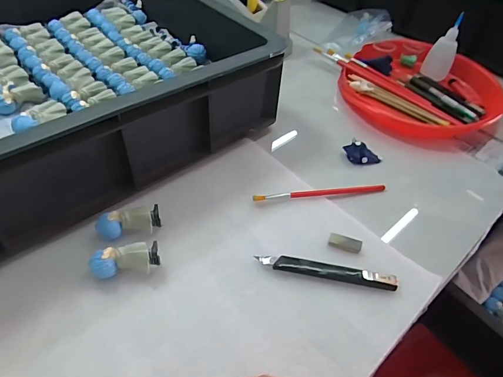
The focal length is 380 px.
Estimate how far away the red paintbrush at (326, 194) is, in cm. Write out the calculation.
Opposite edges: (252, 199), (386, 188)
Physical span across the line of sight ≈ 16.0 cm
Apparent span = √((386 - 252)² + (199 - 188)²) = 134 px
Depth = focal length · physical span / apparent span = 380 · 16.0 / 134 = 45.4 cm
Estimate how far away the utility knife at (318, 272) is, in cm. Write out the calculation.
Opposite edges: (254, 257), (397, 284)
Physical span across the line of sight ≈ 14.4 cm
Apparent span = √((397 - 254)² + (284 - 257)²) = 146 px
Depth = focal length · physical span / apparent span = 380 · 14.4 / 146 = 37.5 cm
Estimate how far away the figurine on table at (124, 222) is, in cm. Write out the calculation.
Opposite edges: (95, 229), (159, 216)
Physical span across the line of sight ≈ 6.7 cm
Apparent span = √((159 - 95)² + (229 - 216)²) = 65 px
Depth = focal length · physical span / apparent span = 380 · 6.7 / 65 = 39.2 cm
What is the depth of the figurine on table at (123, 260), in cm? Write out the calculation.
Opposite edges: (88, 266), (158, 254)
Physical span across the line of sight ≈ 6.7 cm
Apparent span = √((158 - 88)² + (266 - 254)²) = 71 px
Depth = focal length · physical span / apparent span = 380 · 6.7 / 71 = 35.9 cm
